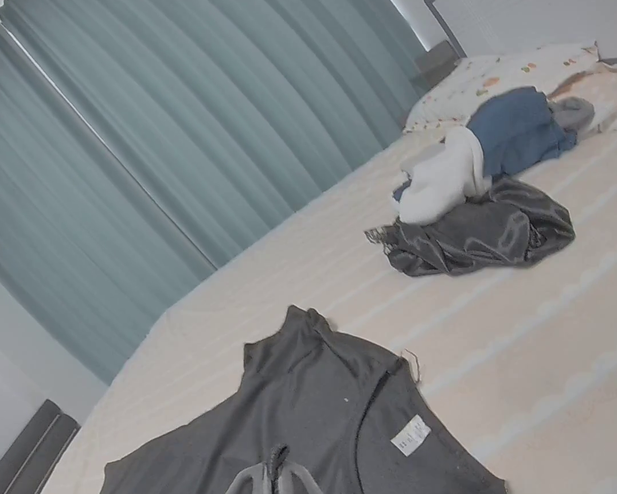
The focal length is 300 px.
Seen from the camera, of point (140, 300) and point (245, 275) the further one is point (140, 300).
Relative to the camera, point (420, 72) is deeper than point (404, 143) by 36.7 cm.
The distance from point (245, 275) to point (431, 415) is 90.3 cm.
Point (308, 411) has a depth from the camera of 29.9 cm.
